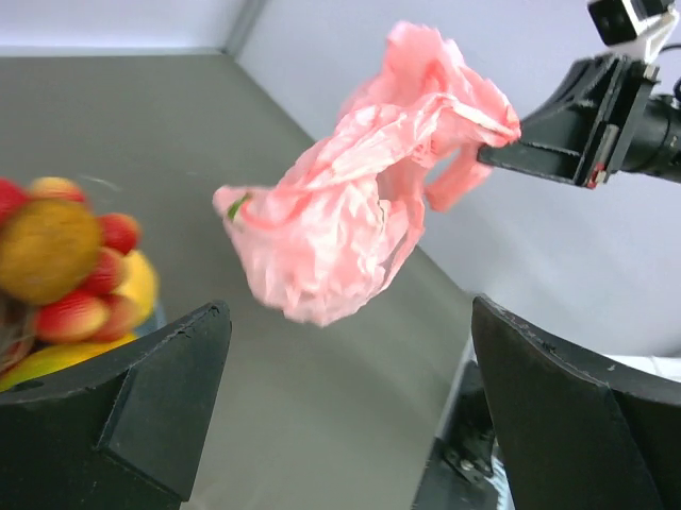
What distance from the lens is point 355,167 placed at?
257 millimetres

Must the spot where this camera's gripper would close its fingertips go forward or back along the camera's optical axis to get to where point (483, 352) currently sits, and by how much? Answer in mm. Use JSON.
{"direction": "back", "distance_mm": 18}

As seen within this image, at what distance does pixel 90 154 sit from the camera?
478mm

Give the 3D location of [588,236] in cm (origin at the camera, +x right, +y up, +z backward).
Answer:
(42.7, 3.4, -72.4)

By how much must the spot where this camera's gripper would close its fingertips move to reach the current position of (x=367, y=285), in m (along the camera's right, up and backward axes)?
(0.013, 0.000, -0.124)

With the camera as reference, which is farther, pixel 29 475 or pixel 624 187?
pixel 624 187

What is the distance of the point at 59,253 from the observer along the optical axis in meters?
0.241

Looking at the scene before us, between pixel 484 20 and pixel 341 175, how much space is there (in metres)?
0.569

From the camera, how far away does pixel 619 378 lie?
8.4cm

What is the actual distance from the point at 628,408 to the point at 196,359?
100 mm

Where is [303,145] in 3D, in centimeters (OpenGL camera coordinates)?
(-8.0, 20.9, -78.4)

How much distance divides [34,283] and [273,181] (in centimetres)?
45.1

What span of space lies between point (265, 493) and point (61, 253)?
26.9cm

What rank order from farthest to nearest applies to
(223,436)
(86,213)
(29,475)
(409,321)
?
(409,321)
(223,436)
(86,213)
(29,475)

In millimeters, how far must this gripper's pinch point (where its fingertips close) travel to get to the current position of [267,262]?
120

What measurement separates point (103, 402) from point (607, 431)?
8.6 cm

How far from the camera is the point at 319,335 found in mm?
525

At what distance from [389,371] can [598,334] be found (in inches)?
18.95

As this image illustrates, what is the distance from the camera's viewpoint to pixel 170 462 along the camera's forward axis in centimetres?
10.1

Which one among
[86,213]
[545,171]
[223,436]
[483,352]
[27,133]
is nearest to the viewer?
[483,352]

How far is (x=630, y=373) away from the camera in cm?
8.6

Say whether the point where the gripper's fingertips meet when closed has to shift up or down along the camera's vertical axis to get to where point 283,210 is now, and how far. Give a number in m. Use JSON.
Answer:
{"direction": "up", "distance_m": 0.046}

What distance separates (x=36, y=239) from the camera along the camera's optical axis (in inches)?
9.37

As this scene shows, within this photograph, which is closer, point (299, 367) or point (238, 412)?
point (238, 412)

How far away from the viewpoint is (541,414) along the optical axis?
0.091m

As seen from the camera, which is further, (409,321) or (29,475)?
(409,321)

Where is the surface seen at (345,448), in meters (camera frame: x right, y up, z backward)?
(-0.001, -0.210, -0.449)
